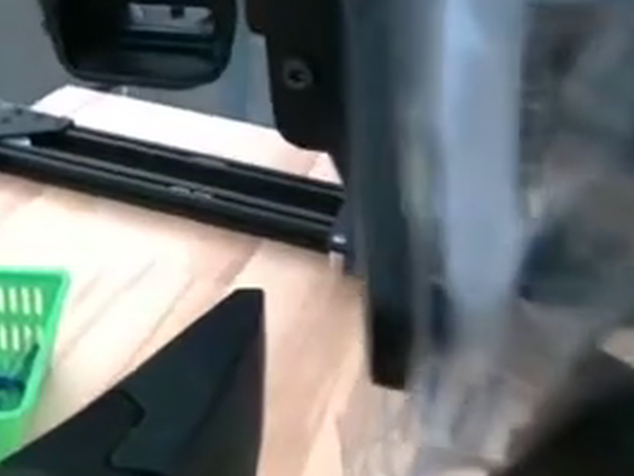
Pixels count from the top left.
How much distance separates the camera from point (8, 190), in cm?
60.8 cm.
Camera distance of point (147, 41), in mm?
164 mm.
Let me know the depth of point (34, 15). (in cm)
347.0 cm.
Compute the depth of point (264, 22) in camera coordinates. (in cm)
12.8 cm.
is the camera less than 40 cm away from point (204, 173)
No.
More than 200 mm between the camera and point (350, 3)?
No.
